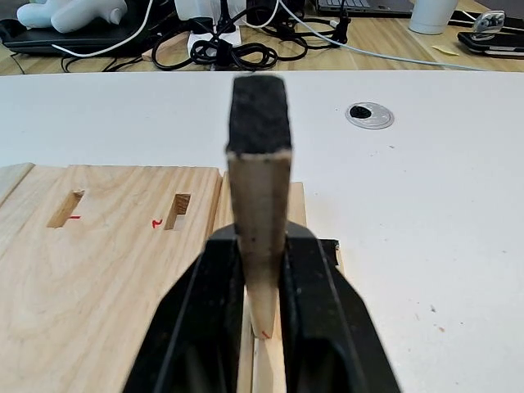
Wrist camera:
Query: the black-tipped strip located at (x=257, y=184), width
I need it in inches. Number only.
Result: 0.5
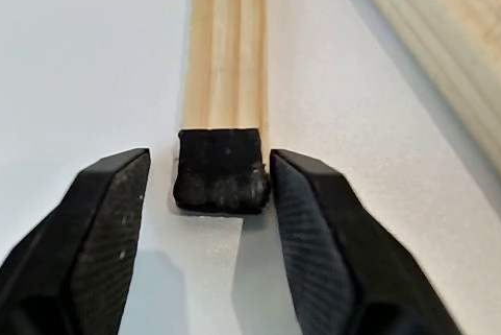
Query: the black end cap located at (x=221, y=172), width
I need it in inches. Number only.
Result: 1.0
